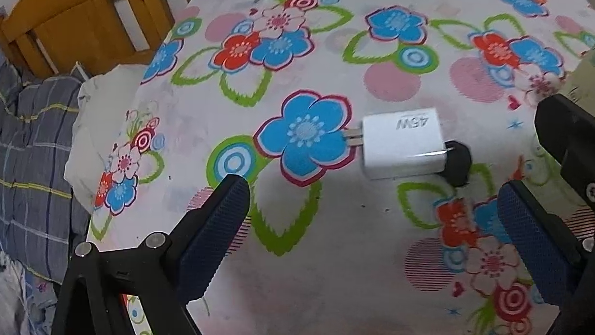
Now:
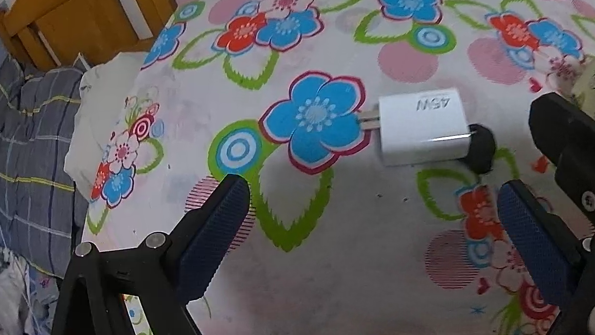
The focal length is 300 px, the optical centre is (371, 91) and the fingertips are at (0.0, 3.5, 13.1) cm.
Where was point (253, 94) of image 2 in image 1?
[247, 111]
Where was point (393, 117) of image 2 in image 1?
[376, 135]
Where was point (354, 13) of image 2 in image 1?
[343, 33]
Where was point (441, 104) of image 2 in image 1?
[420, 123]
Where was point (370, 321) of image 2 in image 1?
[355, 320]
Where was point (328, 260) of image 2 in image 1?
[316, 264]
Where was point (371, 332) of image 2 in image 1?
[355, 330]
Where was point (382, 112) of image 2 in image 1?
[366, 130]
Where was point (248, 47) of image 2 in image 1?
[243, 66]
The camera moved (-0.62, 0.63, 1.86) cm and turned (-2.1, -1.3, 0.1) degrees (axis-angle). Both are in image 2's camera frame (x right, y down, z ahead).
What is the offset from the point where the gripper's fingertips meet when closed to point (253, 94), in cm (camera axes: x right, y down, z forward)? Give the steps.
Same point in image 1: (247, 111)
Lens distortion: small
Without the rotation = (247, 111) rotated by (2.1, 1.3, -0.1) degrees = (255, 100)
Shift in y = 100 - 94 = 6 px, too small to triangulate
Estimated depth: about 23.9 cm
Right of the camera: about -10.0 cm
Down from the camera: about 0.2 cm
Offset = (right, down, depth) - fingertips = (-10.0, 0.2, 23.9) - (0.0, 3.5, 13.1) = (-10.0, -3.3, 10.8) cm
Is that point where the fingertips would close? no
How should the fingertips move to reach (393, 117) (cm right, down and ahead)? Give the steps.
Same point in image 1: (376, 135)
Lens distortion: too large to triangulate
Estimated depth: about 19.1 cm
Right of the camera = (x - centre x) * depth / focal length = (393 - 371) * 19.1 / 300 = 1.4 cm
Down from the camera = (y - centre y) * depth / focal length = (117 - 91) * 19.1 / 300 = 1.7 cm
Offset = (right, down, depth) - fingertips = (1.4, 1.7, 19.1) - (0.0, 3.5, 13.1) = (1.4, -1.8, 6.0) cm
Is that point where the fingertips would close? no
